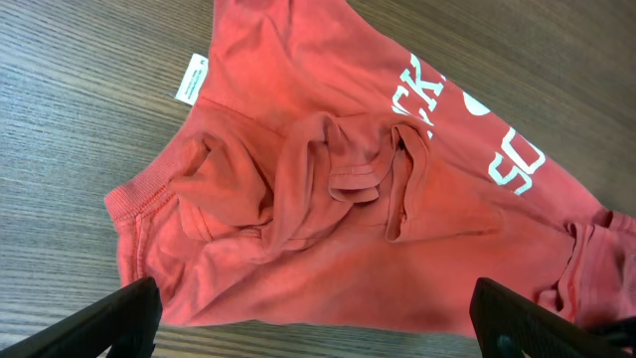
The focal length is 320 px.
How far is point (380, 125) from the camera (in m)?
0.232
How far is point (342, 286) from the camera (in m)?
0.221
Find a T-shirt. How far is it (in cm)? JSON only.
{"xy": [343, 192], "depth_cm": 21.7}
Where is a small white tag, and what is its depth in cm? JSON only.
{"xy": [186, 95], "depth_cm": 20.6}
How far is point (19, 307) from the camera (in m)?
0.172
